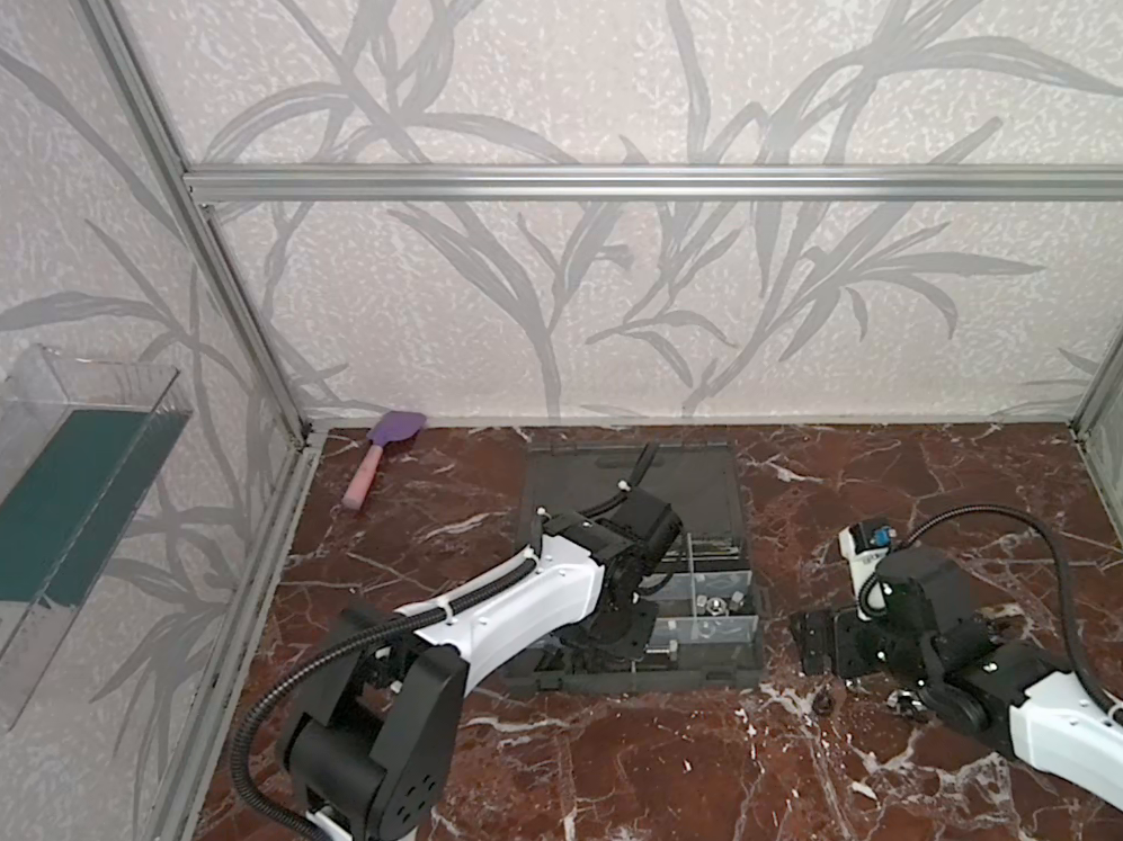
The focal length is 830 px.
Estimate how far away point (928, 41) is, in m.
0.872
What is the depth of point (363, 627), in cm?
51.6
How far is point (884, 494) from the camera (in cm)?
117.0
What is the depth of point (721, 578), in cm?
103.5
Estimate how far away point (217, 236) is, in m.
1.013
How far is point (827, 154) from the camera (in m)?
0.969
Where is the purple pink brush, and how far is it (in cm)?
(398, 423), 125.5 cm
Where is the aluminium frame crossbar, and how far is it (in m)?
(1059, 185), 0.964 m
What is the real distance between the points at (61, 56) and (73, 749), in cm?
67.2
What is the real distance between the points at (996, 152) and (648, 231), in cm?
42.0
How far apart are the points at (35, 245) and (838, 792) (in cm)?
95.6
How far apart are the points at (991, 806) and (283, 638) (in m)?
0.837
